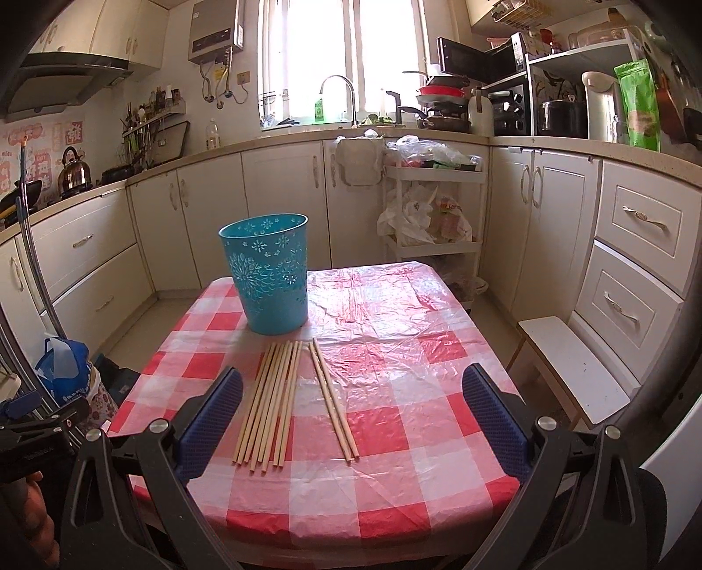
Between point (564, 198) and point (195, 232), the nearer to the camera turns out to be point (564, 198).
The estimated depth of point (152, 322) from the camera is 1185 millimetres.
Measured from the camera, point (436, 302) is 450 millimetres away.
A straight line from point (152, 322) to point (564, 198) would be 1895 millimetres long.
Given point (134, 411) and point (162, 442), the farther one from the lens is point (134, 411).
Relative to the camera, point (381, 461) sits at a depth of 209 millimetres.
